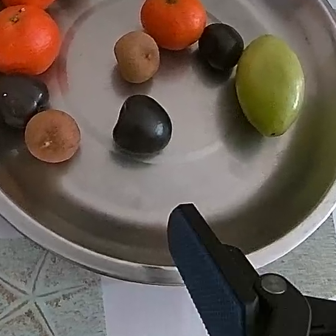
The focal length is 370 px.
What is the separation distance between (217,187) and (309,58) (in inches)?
4.05

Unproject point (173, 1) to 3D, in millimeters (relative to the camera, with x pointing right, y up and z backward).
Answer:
(7, 86, -184)

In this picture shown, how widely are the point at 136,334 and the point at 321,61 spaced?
0.181 meters

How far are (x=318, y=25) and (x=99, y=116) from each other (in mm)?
149

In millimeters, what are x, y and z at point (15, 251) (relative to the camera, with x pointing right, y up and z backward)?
(-68, -41, -160)

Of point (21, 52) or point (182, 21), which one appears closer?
point (21, 52)

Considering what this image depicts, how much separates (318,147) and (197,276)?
126 millimetres

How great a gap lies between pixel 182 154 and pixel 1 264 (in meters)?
0.103

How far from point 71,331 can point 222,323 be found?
0.096 m

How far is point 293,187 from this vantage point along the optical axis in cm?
18.8

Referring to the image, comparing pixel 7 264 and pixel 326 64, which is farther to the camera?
pixel 326 64

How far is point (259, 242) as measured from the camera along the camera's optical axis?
159mm

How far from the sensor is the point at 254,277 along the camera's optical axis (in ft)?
0.293

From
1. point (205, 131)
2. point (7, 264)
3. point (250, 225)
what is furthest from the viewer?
point (205, 131)

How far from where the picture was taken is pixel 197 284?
10.1 cm

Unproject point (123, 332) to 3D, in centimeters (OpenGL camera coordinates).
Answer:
(-1.5, -7.6, -16.1)

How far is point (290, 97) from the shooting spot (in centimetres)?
17.9

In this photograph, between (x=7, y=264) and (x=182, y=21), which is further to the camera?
(x=182, y=21)

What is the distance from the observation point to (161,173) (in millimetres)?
187

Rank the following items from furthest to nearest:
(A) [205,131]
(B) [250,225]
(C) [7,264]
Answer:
(A) [205,131] → (B) [250,225] → (C) [7,264]

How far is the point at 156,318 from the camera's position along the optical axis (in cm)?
16.6

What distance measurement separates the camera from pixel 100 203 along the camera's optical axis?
0.175m

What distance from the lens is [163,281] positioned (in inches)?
5.50
